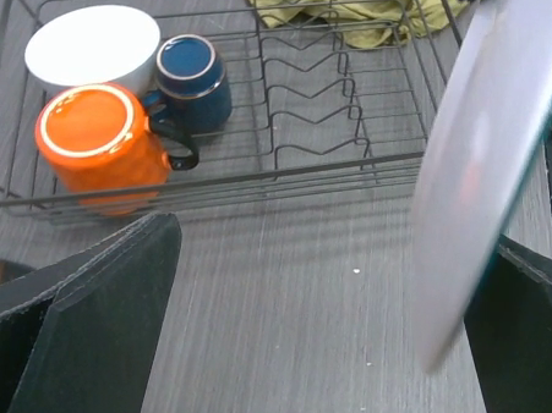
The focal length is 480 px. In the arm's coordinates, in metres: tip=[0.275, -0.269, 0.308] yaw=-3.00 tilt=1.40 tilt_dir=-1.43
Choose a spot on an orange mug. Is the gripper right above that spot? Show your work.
Orange mug: at (96, 135)
Going straight down, the gripper lands at: (312, 363)
Offset right in the picture ≈ -0.167 m
Offset up in the picture ≈ 0.147 m
Picture right, in the arm's axes = (cos(yaw), sin(yaw)) = (cos(-3.00), sin(-3.00)) = (-0.990, -0.141)
Picture up, in the arm's axes = (-sin(yaw), cos(yaw)) = (0.141, -0.990)
Move = offset right × picture right + offset up × picture up = -0.167 × (-0.990, -0.141) + 0.147 × (0.141, -0.990) = (0.186, -0.122) m
Goal = tip + move = (0.275, -0.269) + (0.186, -0.122) = (0.461, -0.391) m
Length of the move = √(0.186² + (-0.122)²) = 0.222 m
Lined up (within 0.02 m)? 0.222 ≥ 0.02, so no
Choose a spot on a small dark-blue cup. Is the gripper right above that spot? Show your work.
Small dark-blue cup: at (191, 73)
Going straight down, the gripper lands at: (312, 363)
Offset right in the picture ≈ -0.105 m
Offset up in the picture ≈ 0.215 m
Picture right, in the arm's axes = (cos(yaw), sin(yaw)) = (cos(-3.00), sin(-3.00)) = (-0.990, -0.141)
Picture up, in the arm's axes = (-sin(yaw), cos(yaw)) = (0.141, -0.990)
Move = offset right × picture right + offset up × picture up = -0.105 × (-0.990, -0.141) + 0.215 × (0.141, -0.990) = (0.134, -0.198) m
Goal = tip + move = (0.275, -0.269) + (0.134, -0.198) = (0.409, -0.467) m
Length of the move = √(0.134² + (-0.198)²) = 0.239 m
Lined up (within 0.02 m)? 0.239 ≥ 0.02, so no
